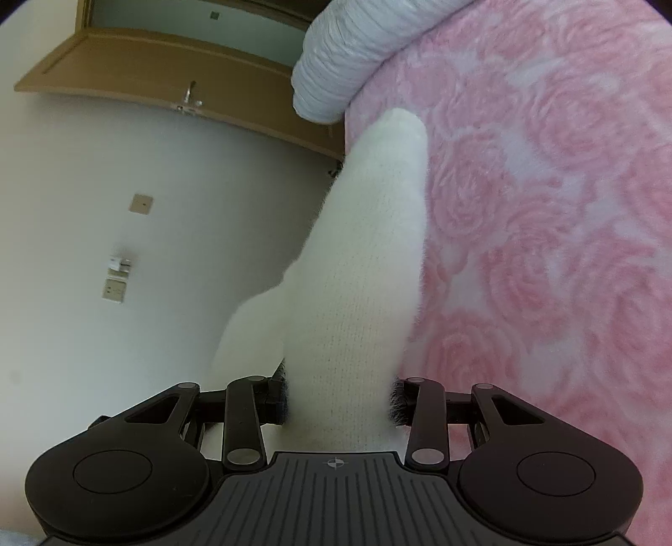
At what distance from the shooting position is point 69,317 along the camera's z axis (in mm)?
830

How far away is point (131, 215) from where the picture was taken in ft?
3.46

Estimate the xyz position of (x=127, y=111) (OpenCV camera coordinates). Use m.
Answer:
(-1.050, -0.905, 1.123)

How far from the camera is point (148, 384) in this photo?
936 millimetres

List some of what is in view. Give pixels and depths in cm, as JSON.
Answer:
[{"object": "pink bed cover", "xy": [546, 210], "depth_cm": 22.9}, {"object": "wooden door", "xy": [168, 72], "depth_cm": 115.1}]

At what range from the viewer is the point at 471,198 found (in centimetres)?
30.7

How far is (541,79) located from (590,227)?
182 mm

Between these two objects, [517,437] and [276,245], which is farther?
[276,245]

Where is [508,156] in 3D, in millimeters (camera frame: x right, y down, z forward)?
(179, -140, 268)

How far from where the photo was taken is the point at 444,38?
14.12 inches

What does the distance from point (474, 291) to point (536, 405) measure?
0.415 feet

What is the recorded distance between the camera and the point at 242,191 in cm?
134.0

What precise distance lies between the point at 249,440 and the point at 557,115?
0.35 m

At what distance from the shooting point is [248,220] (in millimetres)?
1318

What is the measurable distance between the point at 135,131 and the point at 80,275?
745 mm

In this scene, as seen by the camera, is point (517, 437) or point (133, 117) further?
point (133, 117)

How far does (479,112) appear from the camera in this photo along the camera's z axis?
0.30 metres

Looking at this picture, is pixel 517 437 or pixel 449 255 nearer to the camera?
pixel 517 437
